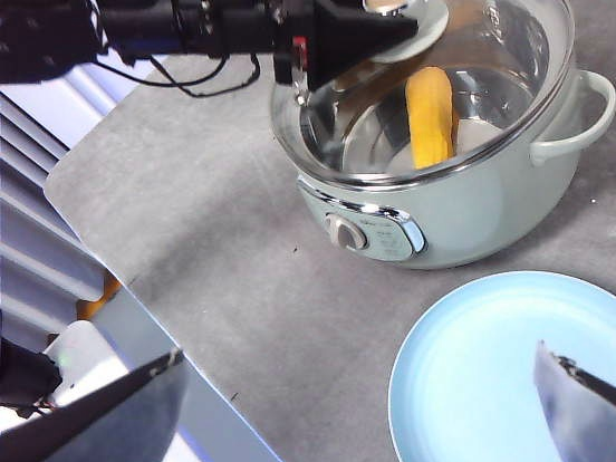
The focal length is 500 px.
- What's the approach distance from the fingertips to the corn? Roughly is fine. Reply in plain English.
- That'd be 13 inches.
- how far left-right is the corn relative to the hand
Roughly is fine. Reply in plain English.
- From here, 2 inches to the right.
- I need to know whether the light-blue plate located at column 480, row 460 is less than 22 inches from the hand's fingertips. Write 1 for yes and 0 for no.
- 1
